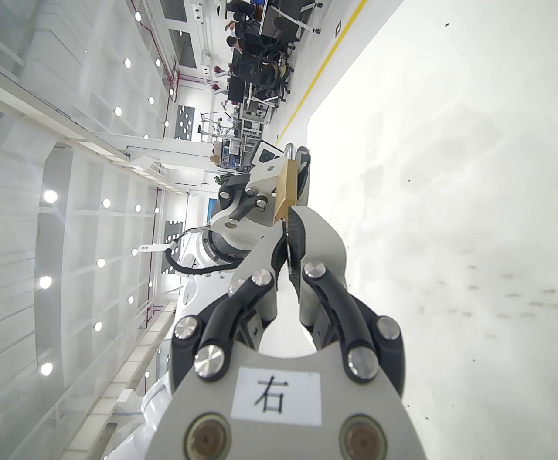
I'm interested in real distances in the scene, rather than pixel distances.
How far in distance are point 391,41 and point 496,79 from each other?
18.2 centimetres

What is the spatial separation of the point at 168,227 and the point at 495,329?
7.325 meters

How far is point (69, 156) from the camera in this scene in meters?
3.328

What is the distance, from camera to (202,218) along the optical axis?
6541 mm

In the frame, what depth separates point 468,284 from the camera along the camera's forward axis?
0.174 meters

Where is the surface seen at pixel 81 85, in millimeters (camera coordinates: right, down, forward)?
(-3564, -2330, 3312)

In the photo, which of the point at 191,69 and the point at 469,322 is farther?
the point at 191,69

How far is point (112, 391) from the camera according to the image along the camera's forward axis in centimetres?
404.0

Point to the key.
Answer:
(289, 262)

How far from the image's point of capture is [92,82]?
11.503ft

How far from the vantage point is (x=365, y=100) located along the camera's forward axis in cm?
33.5

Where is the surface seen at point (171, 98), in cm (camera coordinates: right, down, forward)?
(-352.7, -380.9, 643.6)

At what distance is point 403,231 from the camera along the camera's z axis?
252 mm

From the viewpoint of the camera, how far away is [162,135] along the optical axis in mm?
6381

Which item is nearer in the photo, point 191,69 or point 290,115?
point 290,115

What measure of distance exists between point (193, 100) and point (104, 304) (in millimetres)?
6302

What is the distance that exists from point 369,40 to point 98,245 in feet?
18.357

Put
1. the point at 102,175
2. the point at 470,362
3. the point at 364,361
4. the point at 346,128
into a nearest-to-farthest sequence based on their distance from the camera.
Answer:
the point at 364,361 < the point at 470,362 < the point at 346,128 < the point at 102,175
